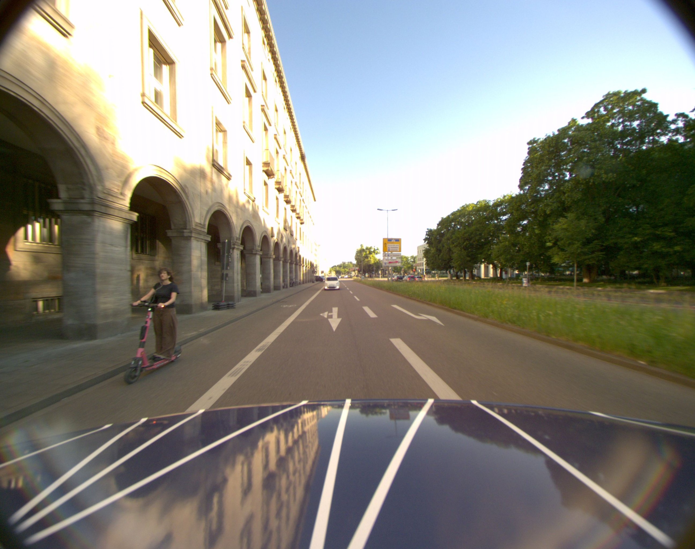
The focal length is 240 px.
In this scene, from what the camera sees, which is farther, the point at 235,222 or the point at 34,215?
the point at 235,222

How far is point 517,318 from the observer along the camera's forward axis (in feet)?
21.8

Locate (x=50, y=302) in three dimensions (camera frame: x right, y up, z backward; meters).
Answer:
(-9.43, -0.79, -7.72)

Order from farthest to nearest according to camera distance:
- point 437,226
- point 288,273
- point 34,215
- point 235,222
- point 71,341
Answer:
1. point 437,226
2. point 288,273
3. point 235,222
4. point 34,215
5. point 71,341

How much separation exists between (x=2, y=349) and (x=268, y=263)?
1508cm

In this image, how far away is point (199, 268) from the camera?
962cm

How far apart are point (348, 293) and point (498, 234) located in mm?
30067

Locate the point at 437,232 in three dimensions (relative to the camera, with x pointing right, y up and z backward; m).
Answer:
(19.61, 9.81, -53.68)

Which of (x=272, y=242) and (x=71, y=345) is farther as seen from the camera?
(x=272, y=242)

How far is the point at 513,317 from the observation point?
6.58 m

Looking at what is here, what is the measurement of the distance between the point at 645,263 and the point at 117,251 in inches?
1368

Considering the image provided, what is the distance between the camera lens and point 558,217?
2515cm

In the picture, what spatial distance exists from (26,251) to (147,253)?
4.56 metres

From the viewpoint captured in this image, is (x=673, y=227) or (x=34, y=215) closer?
(x=34, y=215)

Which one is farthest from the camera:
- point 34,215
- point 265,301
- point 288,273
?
point 288,273

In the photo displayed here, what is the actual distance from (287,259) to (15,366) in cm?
2319

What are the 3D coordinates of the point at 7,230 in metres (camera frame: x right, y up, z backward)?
(-9.18, 1.26, -6.56)

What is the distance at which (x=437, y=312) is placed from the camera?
10.1 m

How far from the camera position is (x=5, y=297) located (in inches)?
257

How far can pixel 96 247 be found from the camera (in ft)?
17.9

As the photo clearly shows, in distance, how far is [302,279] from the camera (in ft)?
126

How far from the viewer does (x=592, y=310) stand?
20.5ft

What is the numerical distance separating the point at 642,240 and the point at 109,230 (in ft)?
113
